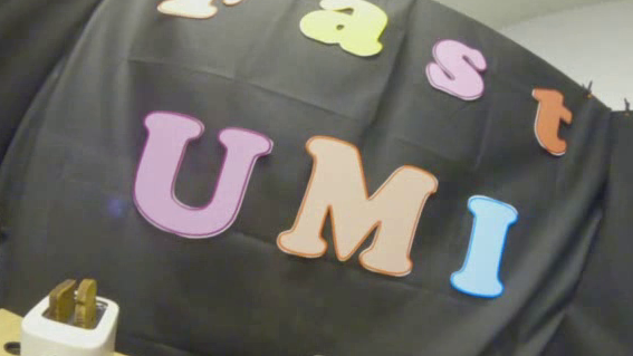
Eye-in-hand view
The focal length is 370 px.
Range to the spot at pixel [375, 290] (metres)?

About 0.82 m

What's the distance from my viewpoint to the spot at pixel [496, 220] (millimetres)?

About 918 mm

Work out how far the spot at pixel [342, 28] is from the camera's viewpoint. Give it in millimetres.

About 1008 mm

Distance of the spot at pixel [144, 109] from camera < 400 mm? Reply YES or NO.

NO

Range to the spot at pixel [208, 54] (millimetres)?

About 911 mm

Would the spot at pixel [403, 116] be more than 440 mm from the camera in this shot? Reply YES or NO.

YES

